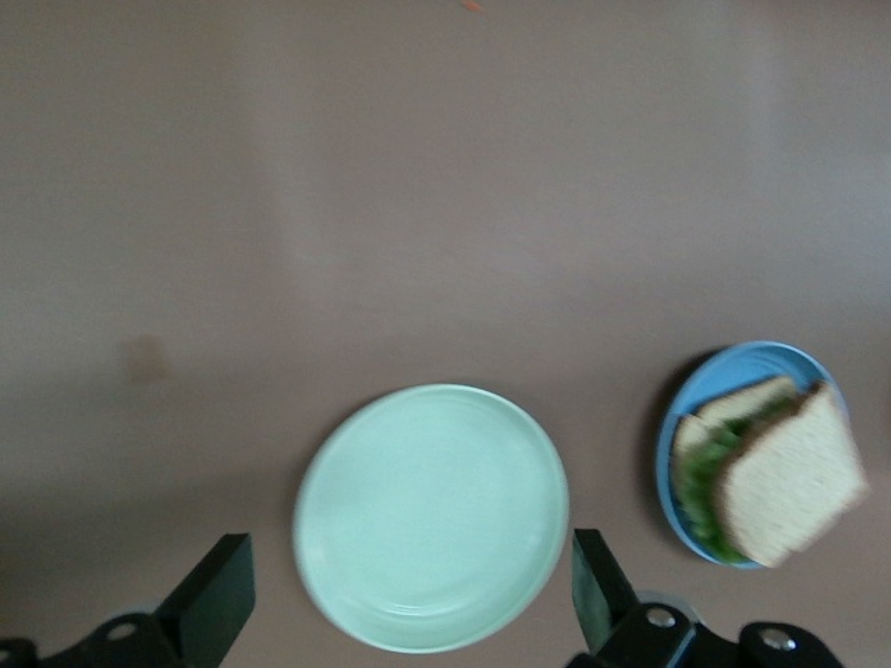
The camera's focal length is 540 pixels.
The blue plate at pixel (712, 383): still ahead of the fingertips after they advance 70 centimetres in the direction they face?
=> No.
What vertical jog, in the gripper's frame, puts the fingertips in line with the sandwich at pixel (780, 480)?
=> In the gripper's own frame, the vertical correction needed to align with the sandwich at pixel (780, 480) is 7.9 centimetres down.
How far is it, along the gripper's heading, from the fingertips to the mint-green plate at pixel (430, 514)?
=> In the pointing direction, the distance still to close between the jaws and the mint-green plate at pixel (430, 514) is 23.6 centimetres.
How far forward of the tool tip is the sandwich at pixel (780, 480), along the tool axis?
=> Measured along the approach axis, the fingertips are short of the sandwich at pixel (780, 480) by 27.3 centimetres.
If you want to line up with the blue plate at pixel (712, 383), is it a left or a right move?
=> Compared with the jaws, the blue plate at pixel (712, 383) is off to the right.
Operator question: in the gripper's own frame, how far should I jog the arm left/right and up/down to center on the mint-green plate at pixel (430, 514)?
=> Aligning the claw with the mint-green plate at pixel (430, 514) in the gripper's own frame takes 0.4 centimetres left and 9.1 centimetres down.
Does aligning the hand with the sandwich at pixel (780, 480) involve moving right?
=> Yes.
